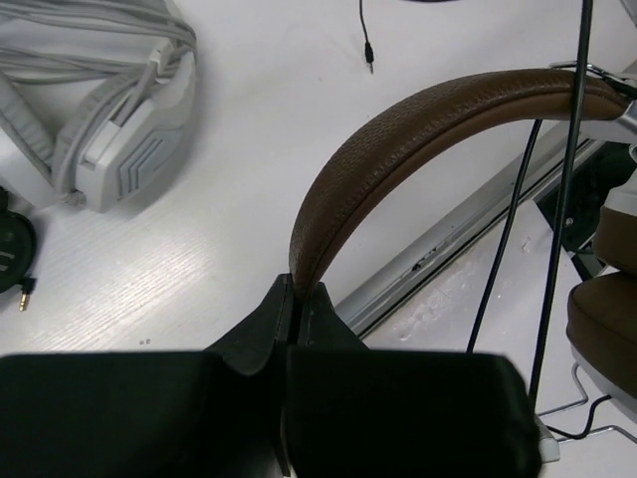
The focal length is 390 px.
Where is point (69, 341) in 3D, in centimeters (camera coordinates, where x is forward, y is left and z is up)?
(33.3, 21.5, -8.5)

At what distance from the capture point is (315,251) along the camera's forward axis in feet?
0.373

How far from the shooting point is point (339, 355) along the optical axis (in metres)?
0.035

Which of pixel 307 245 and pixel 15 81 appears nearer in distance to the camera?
pixel 307 245

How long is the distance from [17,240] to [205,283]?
0.150 metres

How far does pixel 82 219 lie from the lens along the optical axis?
343 mm

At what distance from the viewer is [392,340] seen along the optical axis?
39.4cm

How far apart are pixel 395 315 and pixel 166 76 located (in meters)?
0.297

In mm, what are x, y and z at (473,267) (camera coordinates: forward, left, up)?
(420, -167, -27)

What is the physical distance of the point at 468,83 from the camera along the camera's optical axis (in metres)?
0.111

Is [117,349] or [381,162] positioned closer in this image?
[381,162]

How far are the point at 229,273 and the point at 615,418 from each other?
46.4 centimetres

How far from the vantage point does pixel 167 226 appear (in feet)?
1.178

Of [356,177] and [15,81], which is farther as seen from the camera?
[15,81]

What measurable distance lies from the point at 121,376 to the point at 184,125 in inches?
12.99

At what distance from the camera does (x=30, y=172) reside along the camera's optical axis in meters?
0.266

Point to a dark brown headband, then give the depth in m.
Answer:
(419, 129), 0.107 m

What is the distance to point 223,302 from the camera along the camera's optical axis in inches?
14.40
